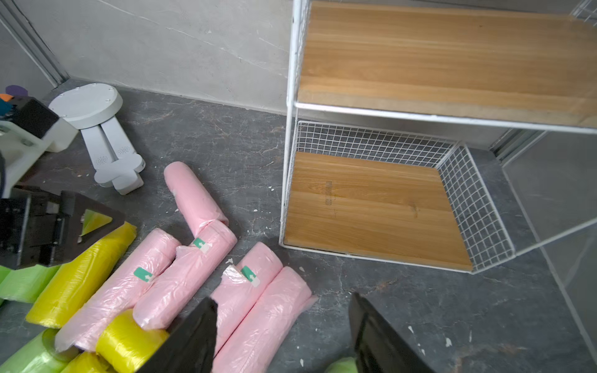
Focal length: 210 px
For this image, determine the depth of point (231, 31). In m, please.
0.42 m
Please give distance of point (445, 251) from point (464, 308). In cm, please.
7 cm
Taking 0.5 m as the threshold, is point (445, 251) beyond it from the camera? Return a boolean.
false
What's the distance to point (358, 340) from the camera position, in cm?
8 cm
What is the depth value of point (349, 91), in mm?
141 mm
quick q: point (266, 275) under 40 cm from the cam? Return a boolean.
true
